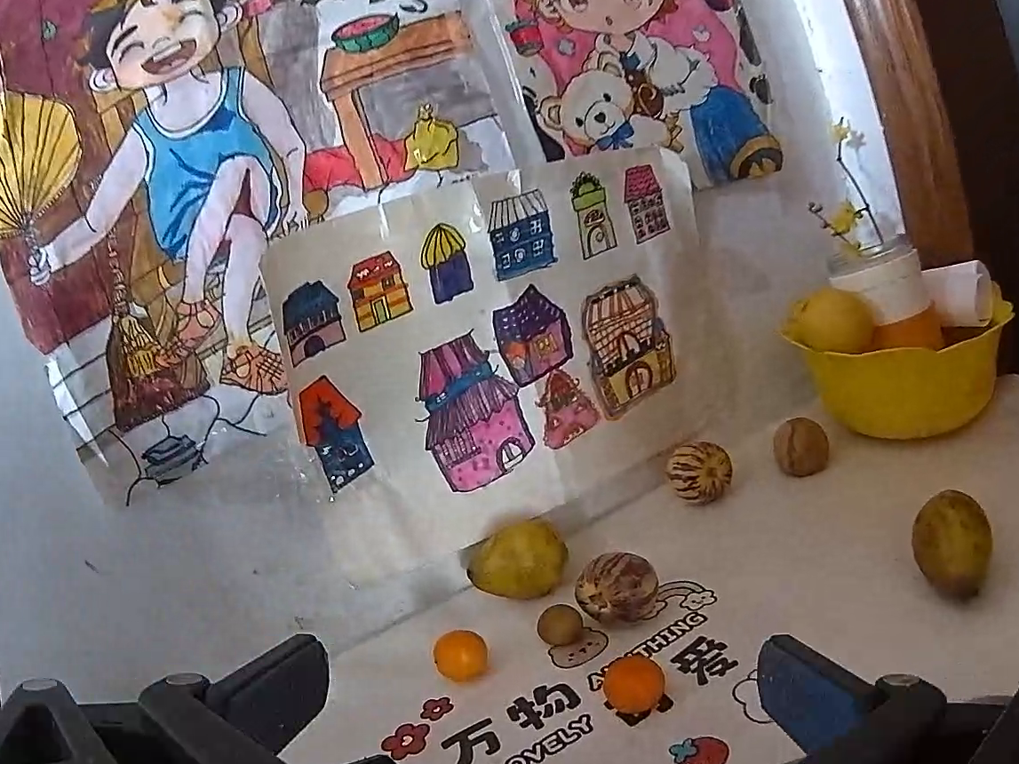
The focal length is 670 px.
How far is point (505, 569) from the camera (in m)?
0.468
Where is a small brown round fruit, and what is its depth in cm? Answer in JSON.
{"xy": [561, 624], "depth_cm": 42.3}
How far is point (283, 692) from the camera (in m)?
0.106
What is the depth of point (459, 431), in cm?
49.0
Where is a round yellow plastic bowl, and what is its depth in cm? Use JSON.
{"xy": [882, 392], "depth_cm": 46.8}
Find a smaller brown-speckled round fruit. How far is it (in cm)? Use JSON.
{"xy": [803, 451], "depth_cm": 50.8}
